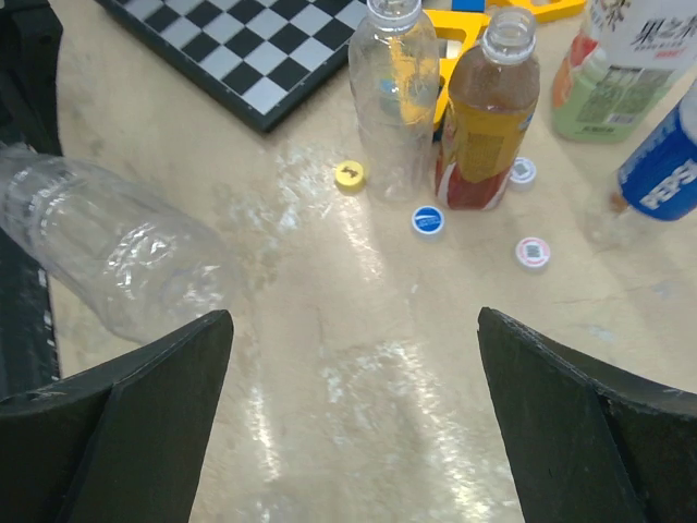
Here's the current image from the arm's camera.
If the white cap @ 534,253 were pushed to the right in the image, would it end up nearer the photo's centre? No.
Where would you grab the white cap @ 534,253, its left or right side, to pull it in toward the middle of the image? Left.
